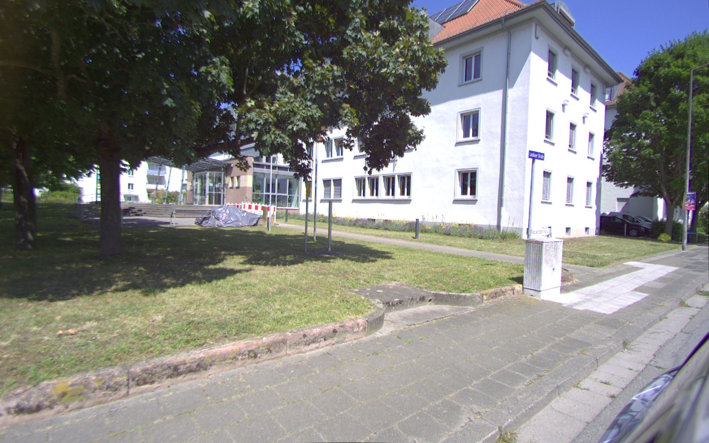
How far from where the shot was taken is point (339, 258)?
8.59 meters

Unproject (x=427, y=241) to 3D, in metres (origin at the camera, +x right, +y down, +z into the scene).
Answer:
(3.22, 0.98, 15.24)

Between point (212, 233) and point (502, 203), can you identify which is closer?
point (212, 233)

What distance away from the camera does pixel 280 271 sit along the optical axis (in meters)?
6.33

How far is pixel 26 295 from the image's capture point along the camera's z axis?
480 centimetres

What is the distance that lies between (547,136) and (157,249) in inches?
706

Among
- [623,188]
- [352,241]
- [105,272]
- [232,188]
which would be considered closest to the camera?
[105,272]

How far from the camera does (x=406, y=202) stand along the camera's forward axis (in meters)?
22.7

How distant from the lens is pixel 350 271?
6701 mm

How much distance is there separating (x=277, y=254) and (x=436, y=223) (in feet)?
42.8

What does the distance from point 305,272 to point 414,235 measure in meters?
11.2

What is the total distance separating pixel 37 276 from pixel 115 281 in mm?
1620

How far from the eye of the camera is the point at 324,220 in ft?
84.6

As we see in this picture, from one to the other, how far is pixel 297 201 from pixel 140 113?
84.4 ft

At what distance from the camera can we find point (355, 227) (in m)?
22.4

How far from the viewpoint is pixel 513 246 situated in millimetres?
14247

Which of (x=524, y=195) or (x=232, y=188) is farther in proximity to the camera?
(x=232, y=188)

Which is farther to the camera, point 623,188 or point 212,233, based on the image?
point 623,188

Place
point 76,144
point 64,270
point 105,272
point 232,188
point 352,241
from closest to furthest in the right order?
1. point 105,272
2. point 64,270
3. point 76,144
4. point 352,241
5. point 232,188

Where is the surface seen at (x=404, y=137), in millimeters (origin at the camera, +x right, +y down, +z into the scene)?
(1191, -1671, 7929)

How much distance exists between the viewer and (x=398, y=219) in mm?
22974

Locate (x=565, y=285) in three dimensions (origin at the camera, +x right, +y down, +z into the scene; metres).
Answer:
(4.36, 1.33, 7.40)

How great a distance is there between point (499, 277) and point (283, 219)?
72.5 feet
